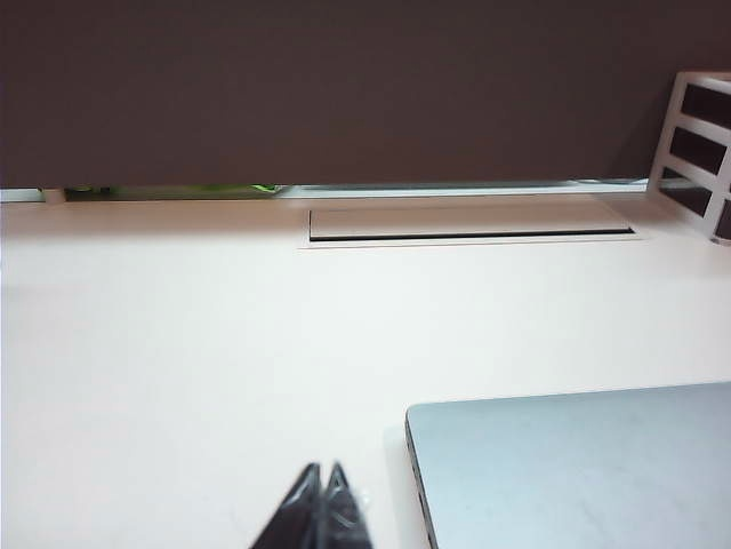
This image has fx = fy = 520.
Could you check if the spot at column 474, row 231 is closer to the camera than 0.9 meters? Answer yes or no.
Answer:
Yes
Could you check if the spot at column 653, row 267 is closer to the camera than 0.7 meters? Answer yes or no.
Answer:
Yes
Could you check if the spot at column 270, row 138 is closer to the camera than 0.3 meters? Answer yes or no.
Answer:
No
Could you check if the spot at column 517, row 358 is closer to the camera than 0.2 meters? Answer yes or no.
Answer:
No
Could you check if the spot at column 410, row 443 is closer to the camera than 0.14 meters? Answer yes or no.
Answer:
No
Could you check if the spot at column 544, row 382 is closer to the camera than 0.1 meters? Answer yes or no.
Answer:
No
